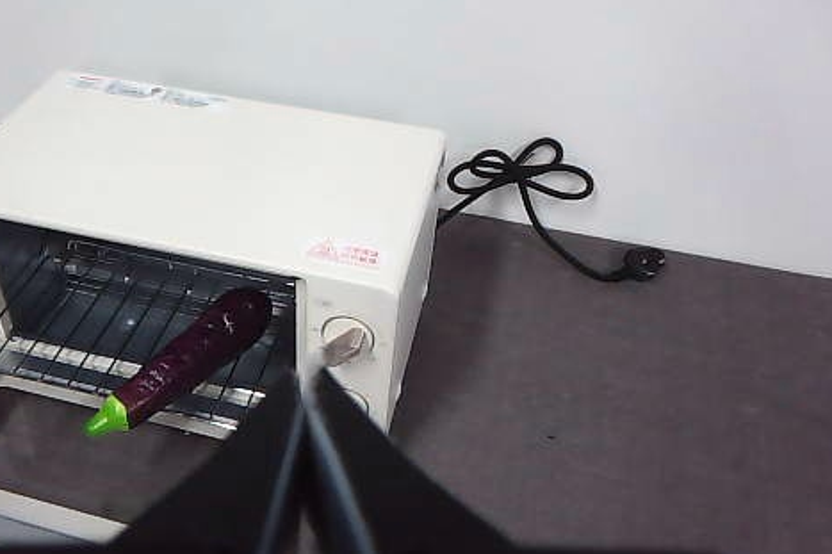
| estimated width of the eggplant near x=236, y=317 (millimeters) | 35 |
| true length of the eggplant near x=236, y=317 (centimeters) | 15 |
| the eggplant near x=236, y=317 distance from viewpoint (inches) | 24 |
